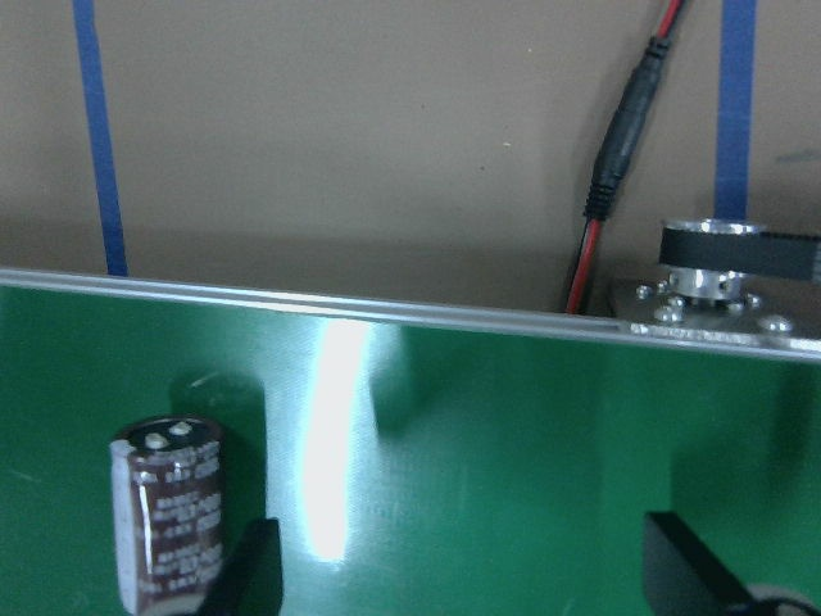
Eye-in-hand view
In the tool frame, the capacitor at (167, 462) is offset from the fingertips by three inches to the left, one inch up and zero inches forward.
